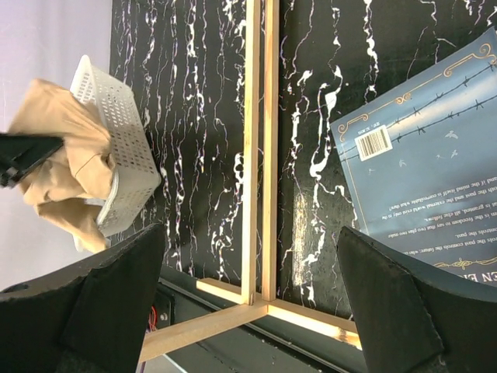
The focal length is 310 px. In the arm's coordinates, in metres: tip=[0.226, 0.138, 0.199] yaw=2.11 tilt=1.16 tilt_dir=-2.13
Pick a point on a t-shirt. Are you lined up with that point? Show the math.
T-shirt: pixel (64, 149)
Spot straight below the gripper: (388, 222)
Gap right in the image ≈ -0.428 m
Gap up in the image ≈ 0.114 m
Image right, in the arm's axes = (cos(yaw), sin(yaw)) = (cos(2.11), sin(2.11)) = (-0.513, 0.858)
Image up, in the arm's axes = (-sin(yaw), cos(yaw)) = (-0.858, -0.513)
Move = gap right * image right + gap up * image up = -0.428 * (-0.513, 0.858) + 0.114 * (-0.858, -0.513) = (0.122, -0.426) m
Goal = tip + move = (0.226, 0.138) + (0.122, -0.426) = (0.348, -0.288) m
Distance to move = sqrt(0.122^2 + (-0.426)^2) = 0.443 m
Lined up (within 0.02 m)? 0.443 >= 0.02, so no
